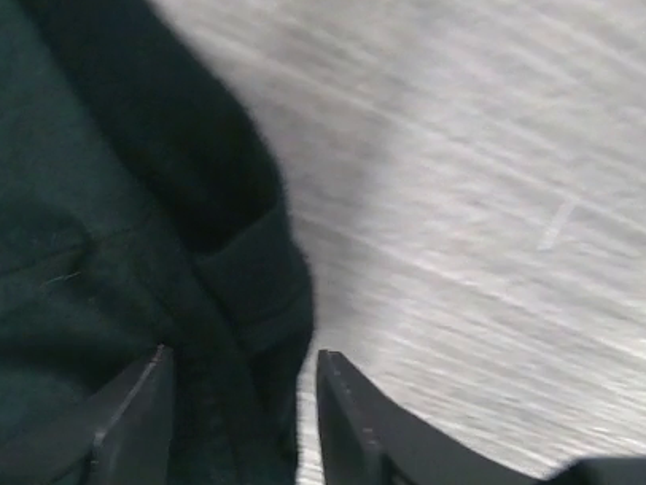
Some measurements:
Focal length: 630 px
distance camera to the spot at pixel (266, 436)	6.4 inches.
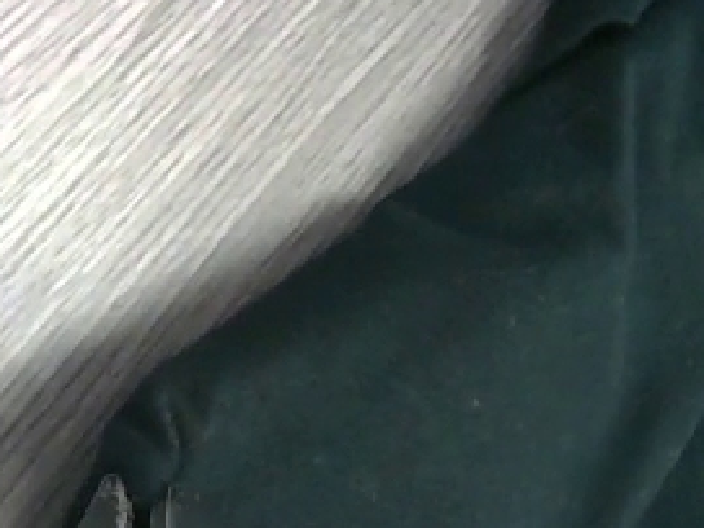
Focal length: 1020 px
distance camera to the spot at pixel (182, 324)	6.8 inches.
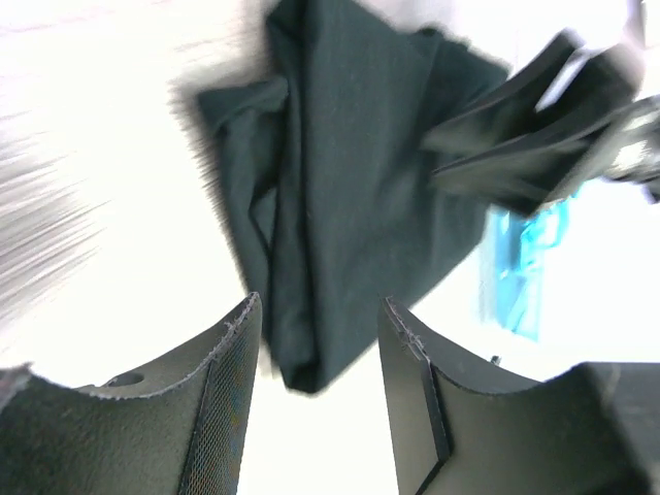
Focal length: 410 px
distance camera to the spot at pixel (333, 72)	8.7 inches.
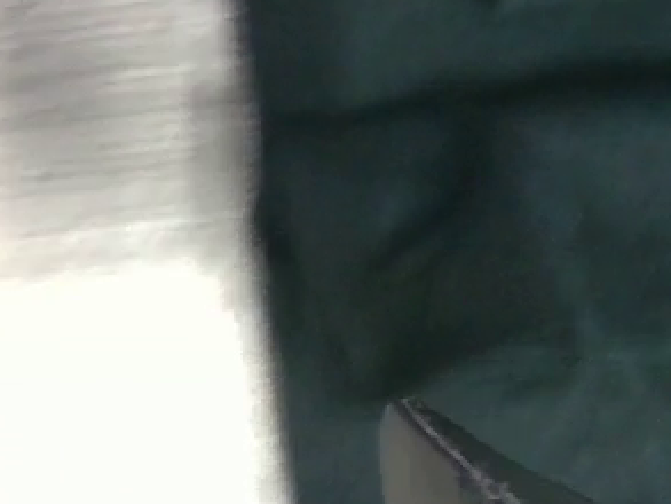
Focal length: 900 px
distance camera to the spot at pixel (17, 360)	7.5 inches.
